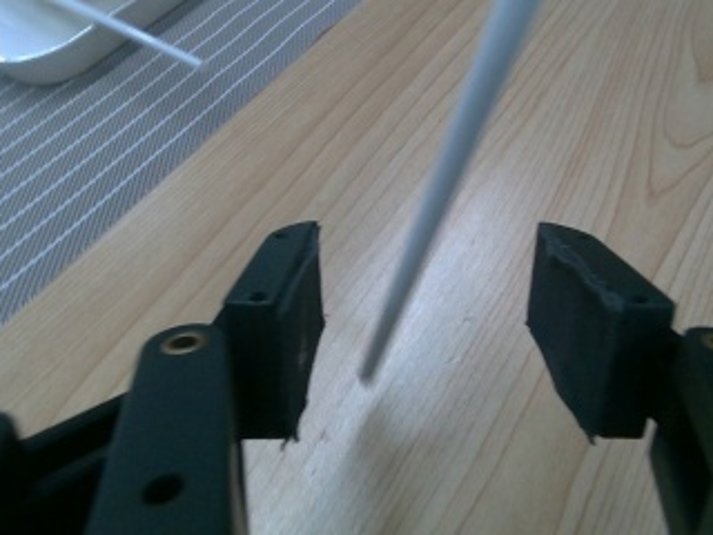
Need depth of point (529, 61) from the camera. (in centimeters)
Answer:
Approx. 21.3 cm.
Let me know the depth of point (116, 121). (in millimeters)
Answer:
Approx. 225 mm.
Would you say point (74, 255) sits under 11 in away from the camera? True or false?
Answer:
True.
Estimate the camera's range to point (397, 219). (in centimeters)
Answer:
Approx. 17.7 cm.
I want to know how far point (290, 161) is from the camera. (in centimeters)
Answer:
Approx. 19.9 cm.
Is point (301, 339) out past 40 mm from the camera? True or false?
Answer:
True.
